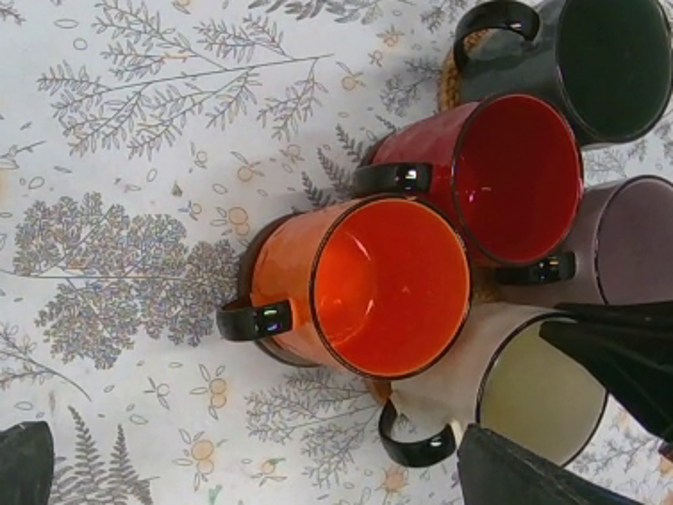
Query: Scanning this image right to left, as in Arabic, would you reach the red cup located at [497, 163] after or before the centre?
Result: Before
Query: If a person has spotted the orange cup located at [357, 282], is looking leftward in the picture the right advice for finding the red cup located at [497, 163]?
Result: No
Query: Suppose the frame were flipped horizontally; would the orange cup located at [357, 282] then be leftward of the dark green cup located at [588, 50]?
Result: No
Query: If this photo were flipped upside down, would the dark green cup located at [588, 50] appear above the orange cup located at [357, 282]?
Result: No
